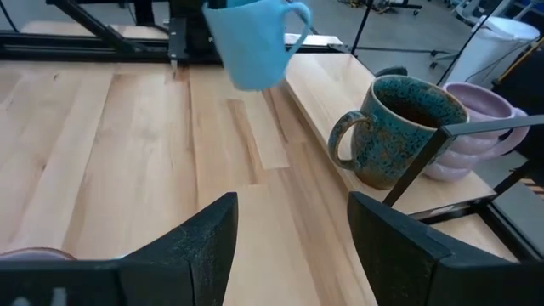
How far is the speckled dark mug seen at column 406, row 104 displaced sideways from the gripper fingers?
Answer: right by 15.4 cm
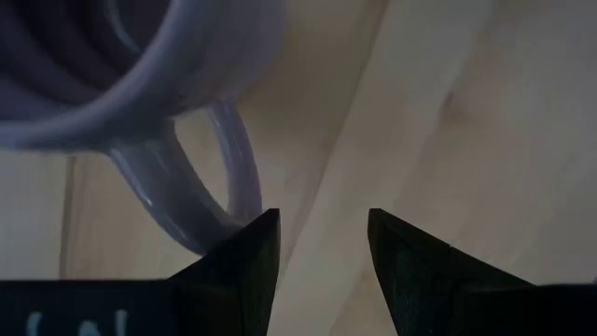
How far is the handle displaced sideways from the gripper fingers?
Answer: left by 4.8 cm
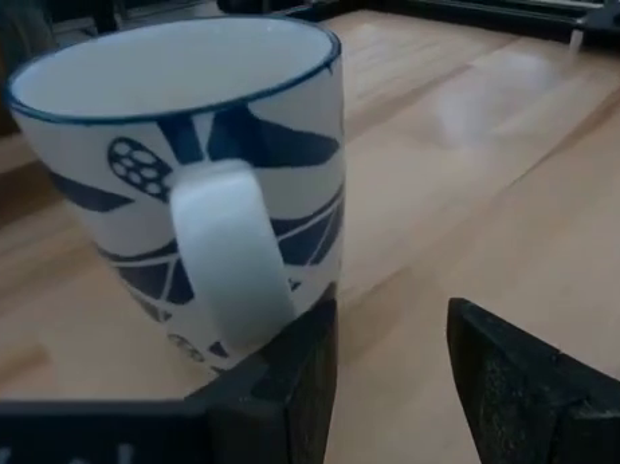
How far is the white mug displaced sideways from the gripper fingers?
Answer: left by 4.8 cm
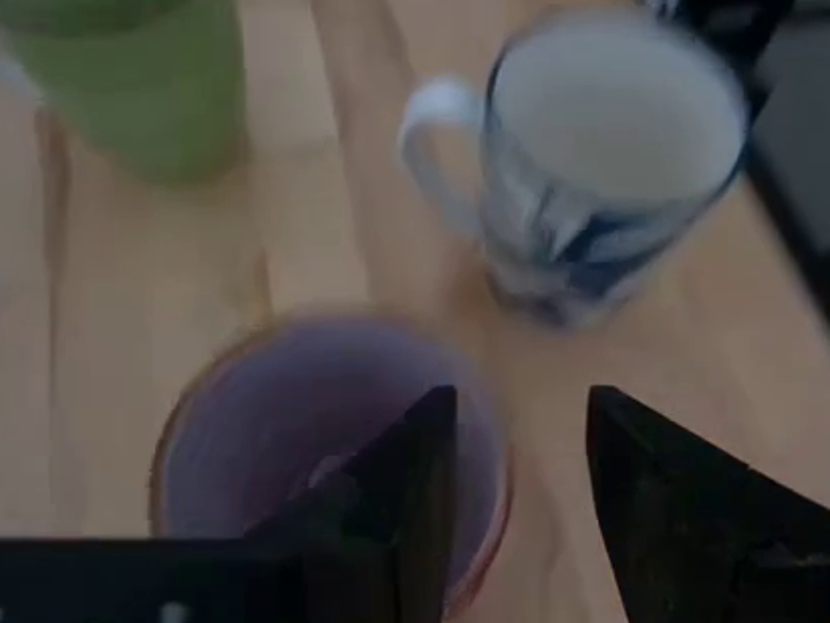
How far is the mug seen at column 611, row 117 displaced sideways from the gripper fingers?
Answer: right by 3.5 cm
